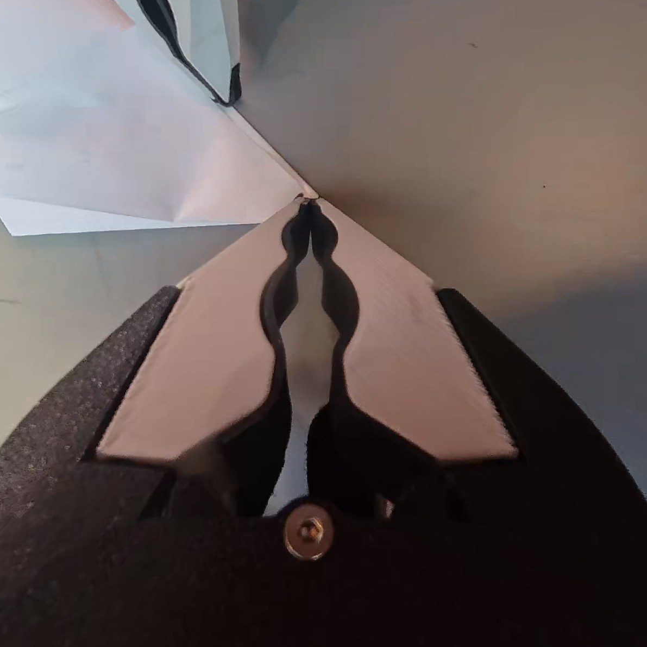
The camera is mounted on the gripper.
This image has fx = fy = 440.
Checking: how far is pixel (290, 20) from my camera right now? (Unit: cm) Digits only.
15

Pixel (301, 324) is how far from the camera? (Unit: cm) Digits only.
15

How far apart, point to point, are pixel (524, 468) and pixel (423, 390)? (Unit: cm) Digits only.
2

